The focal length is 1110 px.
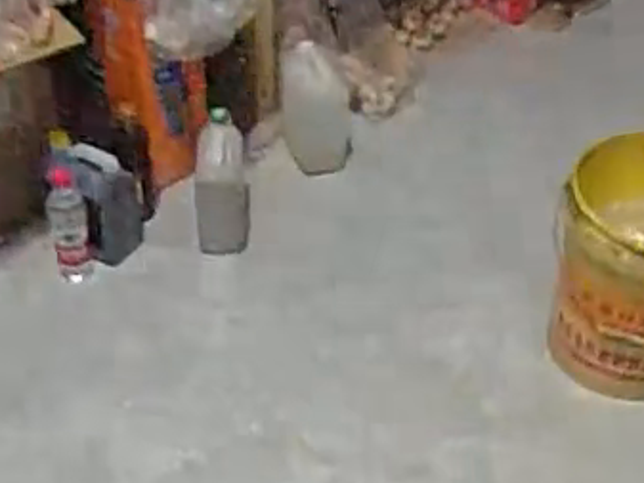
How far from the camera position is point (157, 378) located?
1.957 metres

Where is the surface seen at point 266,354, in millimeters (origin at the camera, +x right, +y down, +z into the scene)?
(-101, 205, 2015)

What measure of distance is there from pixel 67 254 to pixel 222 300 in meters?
0.305

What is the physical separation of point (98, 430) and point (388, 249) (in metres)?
0.661

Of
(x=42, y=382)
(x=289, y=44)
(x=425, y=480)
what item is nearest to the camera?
(x=425, y=480)

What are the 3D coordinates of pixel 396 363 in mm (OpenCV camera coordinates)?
(134, 221, 2000)

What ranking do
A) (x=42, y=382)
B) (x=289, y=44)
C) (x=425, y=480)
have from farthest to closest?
(x=289, y=44), (x=42, y=382), (x=425, y=480)

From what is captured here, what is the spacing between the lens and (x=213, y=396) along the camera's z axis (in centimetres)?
193.3

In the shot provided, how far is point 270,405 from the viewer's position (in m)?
1.925

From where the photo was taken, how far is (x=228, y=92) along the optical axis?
2122mm

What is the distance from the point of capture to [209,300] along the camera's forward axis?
2095mm

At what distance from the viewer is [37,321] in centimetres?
207.9

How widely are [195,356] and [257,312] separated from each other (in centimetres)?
15.9

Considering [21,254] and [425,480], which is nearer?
[425,480]

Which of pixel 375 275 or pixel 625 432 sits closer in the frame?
pixel 625 432

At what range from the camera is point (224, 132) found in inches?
83.52

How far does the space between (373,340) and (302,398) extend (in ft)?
0.590

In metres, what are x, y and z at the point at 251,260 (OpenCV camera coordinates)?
(-0.137, 0.037, 2.158)

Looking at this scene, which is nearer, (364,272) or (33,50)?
(33,50)

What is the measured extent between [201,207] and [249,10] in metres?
0.381

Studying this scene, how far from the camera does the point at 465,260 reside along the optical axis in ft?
7.204

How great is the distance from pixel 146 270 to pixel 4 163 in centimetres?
32.5

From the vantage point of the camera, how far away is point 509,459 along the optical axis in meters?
1.833
